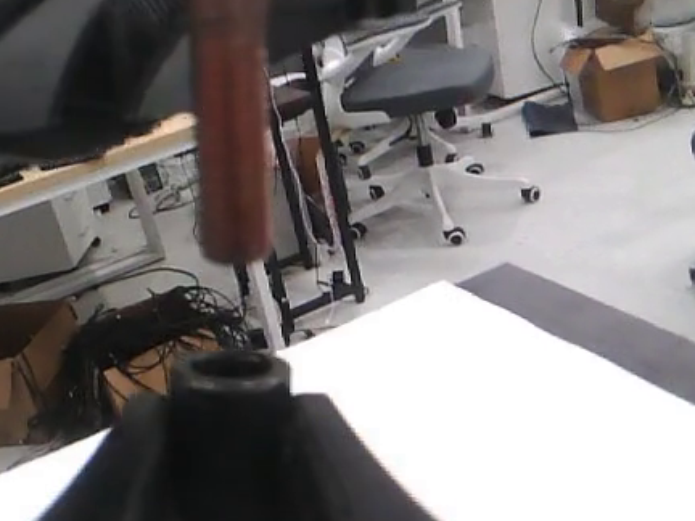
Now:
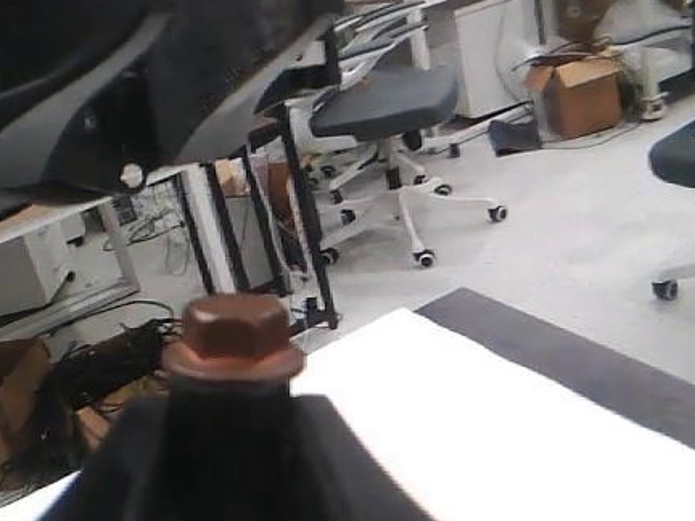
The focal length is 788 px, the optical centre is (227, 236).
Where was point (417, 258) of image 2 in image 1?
[447, 235]
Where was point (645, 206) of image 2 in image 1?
[682, 193]
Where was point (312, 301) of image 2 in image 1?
[339, 274]
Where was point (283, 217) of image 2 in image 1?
[312, 191]
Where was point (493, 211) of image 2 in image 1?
[526, 191]
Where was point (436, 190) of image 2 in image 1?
[468, 169]
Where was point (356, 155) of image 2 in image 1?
[386, 131]
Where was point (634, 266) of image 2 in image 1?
[671, 251]
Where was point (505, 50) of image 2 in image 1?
[542, 31]
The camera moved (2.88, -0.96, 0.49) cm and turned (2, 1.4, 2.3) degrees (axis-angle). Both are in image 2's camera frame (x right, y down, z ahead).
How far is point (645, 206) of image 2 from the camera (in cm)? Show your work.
In image 1: (682, 193)
Lens distortion: small
Without the rotation = (682, 193) rotated by (-2, -1.4, -2.3) degrees = (654, 203)
Shift in x = 654 - 645 = 9 px, too small to triangulate
Depth by eye: about 241.5 cm
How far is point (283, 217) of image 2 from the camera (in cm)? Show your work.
In image 1: (312, 191)
Lens distortion: small
Without the rotation = (312, 191) rotated by (-2, -1.4, -2.3) degrees = (291, 216)
Shift in x = 291 - 283 = 8 px, too small to triangulate
Depth by eye: about 259.1 cm
